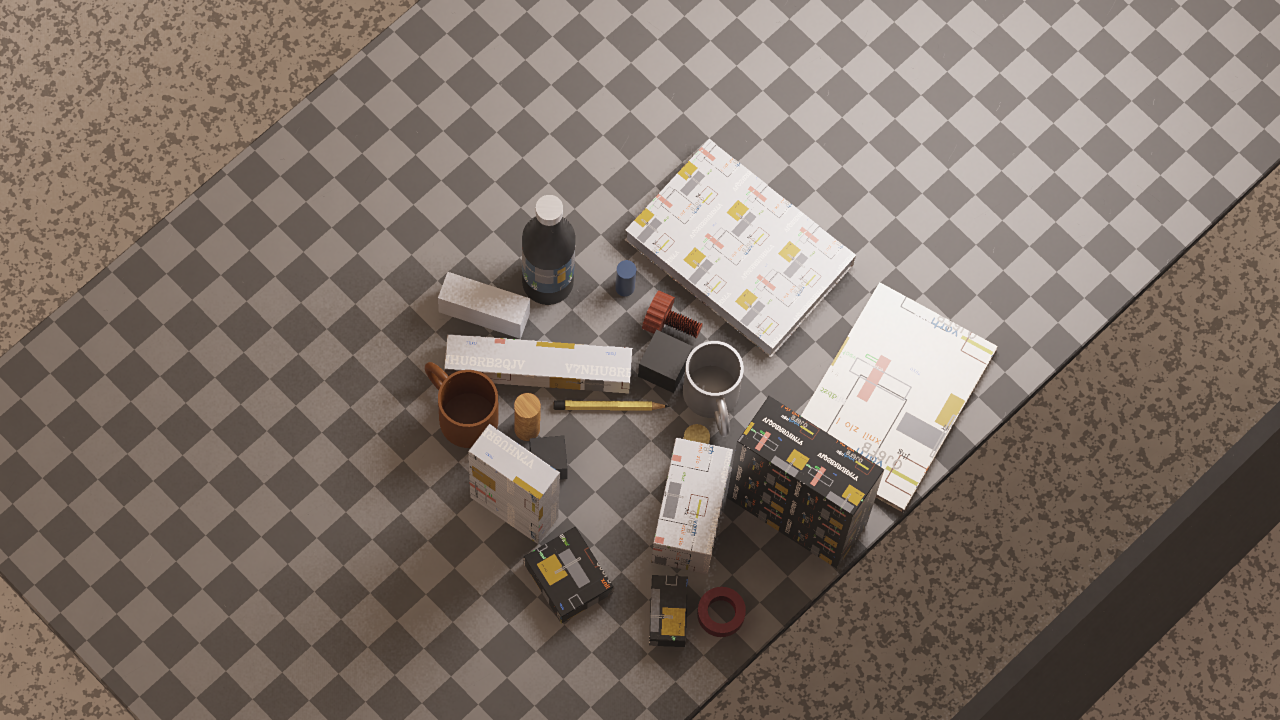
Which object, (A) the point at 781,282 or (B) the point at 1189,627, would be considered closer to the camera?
(A) the point at 781,282

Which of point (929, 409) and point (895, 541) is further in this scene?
point (895, 541)

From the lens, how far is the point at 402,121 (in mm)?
4201

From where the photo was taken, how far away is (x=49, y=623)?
157.07 inches

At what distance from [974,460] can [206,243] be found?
1193 millimetres

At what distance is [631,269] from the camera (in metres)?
4.085

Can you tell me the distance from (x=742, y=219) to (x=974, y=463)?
0.805 m

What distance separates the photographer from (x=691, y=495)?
397.9cm

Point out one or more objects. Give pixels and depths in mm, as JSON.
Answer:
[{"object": "box", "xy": [541, 363], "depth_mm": 4067}]

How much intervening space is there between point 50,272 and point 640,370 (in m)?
1.121

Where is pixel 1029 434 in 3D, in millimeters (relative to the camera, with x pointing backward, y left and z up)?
(-4823, -526, -101)

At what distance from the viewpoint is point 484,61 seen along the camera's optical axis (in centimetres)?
422.9

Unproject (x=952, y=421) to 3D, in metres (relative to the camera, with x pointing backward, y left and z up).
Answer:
(-4.086, -0.357, -0.070)

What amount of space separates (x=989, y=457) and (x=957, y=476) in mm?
52

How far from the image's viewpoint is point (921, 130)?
13.837ft

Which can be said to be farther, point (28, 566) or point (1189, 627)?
point (1189, 627)

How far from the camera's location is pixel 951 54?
13.946 ft

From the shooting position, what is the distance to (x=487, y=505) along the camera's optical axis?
13.232 feet
